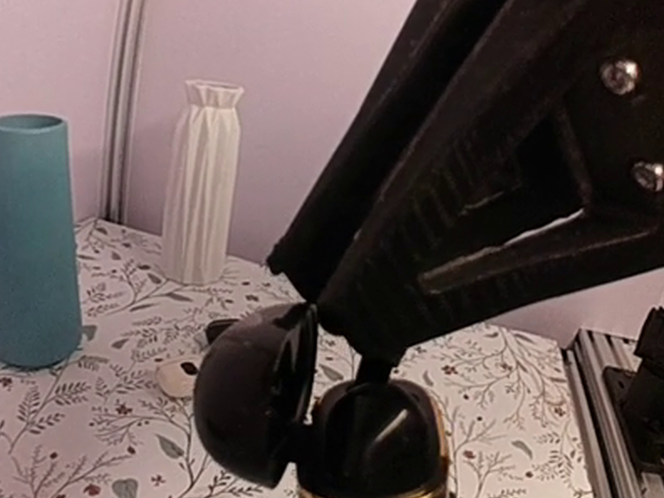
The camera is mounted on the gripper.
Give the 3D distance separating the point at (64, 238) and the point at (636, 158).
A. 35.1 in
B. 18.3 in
B.
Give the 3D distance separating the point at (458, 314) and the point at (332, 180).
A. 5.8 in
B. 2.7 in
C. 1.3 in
C.
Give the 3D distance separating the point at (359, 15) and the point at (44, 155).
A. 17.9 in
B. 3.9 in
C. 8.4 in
A.
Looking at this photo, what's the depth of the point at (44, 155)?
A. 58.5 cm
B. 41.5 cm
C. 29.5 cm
B.
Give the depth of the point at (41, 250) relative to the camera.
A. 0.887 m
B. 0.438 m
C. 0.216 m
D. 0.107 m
B.
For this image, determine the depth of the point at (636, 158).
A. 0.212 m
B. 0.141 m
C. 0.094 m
C.
